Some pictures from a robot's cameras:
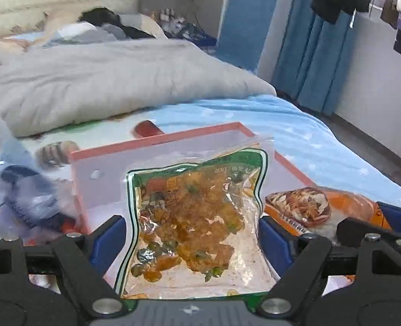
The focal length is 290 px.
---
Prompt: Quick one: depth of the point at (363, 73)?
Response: 1882 mm

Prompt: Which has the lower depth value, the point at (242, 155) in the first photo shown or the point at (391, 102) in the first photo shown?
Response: The point at (242, 155) in the first photo shown

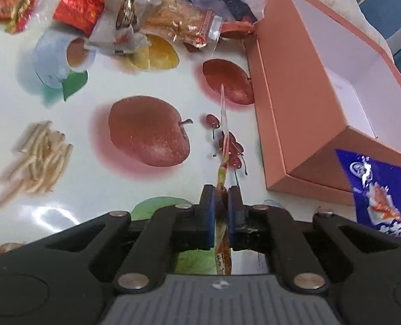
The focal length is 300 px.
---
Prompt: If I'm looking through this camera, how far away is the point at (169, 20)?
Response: 363 mm

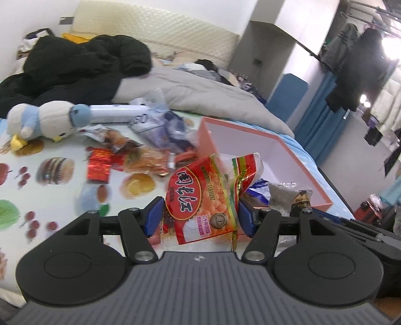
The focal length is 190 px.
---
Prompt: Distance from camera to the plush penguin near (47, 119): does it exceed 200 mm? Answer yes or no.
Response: Yes

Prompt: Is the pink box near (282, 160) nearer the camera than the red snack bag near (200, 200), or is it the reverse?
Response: The red snack bag

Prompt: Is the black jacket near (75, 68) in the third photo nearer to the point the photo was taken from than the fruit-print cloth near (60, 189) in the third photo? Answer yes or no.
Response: No

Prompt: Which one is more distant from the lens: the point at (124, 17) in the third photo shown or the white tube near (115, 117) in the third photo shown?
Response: The point at (124, 17) in the third photo shown

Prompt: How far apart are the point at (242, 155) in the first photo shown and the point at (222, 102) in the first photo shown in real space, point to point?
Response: 671 mm

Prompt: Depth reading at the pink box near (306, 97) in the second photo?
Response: 291 mm

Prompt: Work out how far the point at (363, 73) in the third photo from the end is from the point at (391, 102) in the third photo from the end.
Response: 316 mm

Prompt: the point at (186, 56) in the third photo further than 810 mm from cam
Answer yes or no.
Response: Yes

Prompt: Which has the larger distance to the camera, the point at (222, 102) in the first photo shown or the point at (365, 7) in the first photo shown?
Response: The point at (365, 7) in the first photo shown

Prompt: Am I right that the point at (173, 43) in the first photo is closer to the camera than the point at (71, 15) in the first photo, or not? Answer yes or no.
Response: Yes

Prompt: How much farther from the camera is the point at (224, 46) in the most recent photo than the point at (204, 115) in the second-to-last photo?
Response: 1481 mm

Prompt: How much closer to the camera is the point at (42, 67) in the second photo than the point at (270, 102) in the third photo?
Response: 1656 mm

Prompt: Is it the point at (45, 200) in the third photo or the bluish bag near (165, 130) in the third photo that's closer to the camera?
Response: The point at (45, 200) in the third photo

